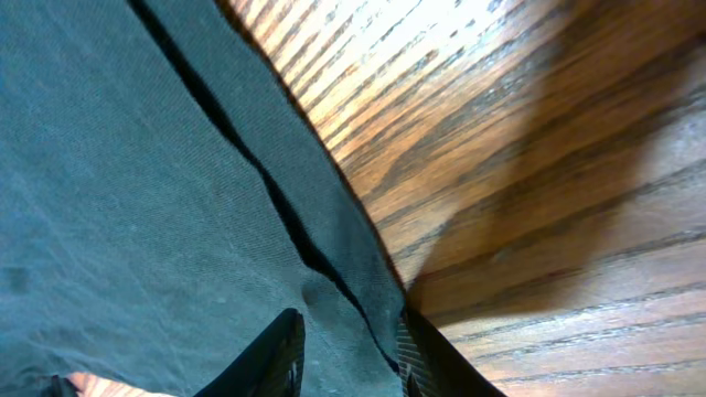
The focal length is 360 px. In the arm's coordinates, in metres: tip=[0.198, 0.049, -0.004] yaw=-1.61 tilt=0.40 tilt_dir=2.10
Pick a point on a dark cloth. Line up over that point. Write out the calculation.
Dark cloth: pixel (184, 227)
Spot straight below the gripper: (355, 313)
Offset right in the picture ≈ -0.057 m
Offset up in the picture ≈ 0.010 m
Picture right, in the arm's axes = (cos(yaw), sin(yaw)) = (cos(-1.61), sin(-1.61)) = (-0.039, -0.999)
Picture up, in the arm's axes = (-sin(yaw), cos(yaw)) = (0.999, -0.039)
Move = offset right × picture right + offset up × picture up = -0.057 × (-0.039, -0.999) + 0.010 × (0.999, -0.039) = (0.012, 0.057) m
Goal = tip + move = (0.198, 0.049) + (0.012, 0.057) = (0.210, 0.106) m
Length of the move = √(0.012² + 0.057²) = 0.058 m
Lined up before moving (within 0.02 m)? 0.058 ≥ 0.02, so no
